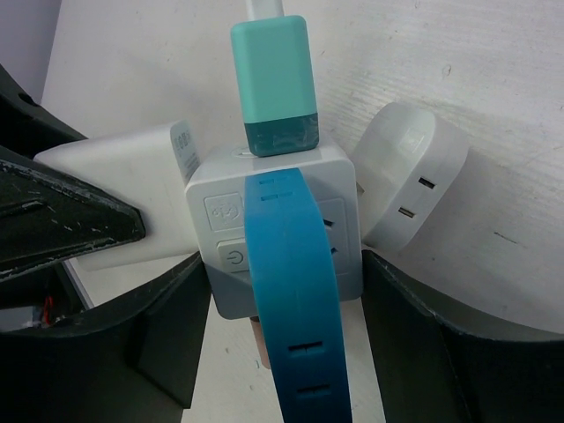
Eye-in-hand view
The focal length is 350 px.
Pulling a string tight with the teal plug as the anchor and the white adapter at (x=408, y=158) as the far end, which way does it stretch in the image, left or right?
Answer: right
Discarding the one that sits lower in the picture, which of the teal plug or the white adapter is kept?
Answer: the teal plug
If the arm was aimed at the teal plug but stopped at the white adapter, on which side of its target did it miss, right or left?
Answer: right
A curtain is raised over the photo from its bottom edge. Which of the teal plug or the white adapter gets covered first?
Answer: the white adapter
